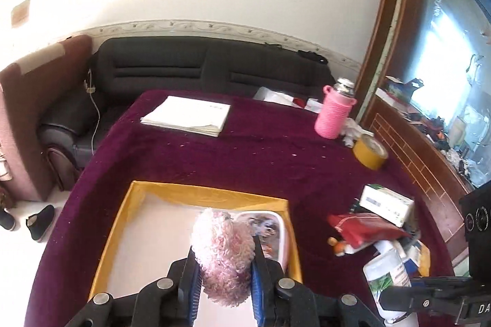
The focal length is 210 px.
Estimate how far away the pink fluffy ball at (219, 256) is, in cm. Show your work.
True span ≈ 2.8 cm
Endpoints: (195, 254), (251, 260)
Span in the image = √((251 − 195)² + (260 − 254)²) = 56 px
Depth = focal length × true span / span in the image = 210 × 2.8 / 56 = 10.5 cm
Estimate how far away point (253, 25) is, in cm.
120.2
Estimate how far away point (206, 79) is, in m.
1.232
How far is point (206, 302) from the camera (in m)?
0.215
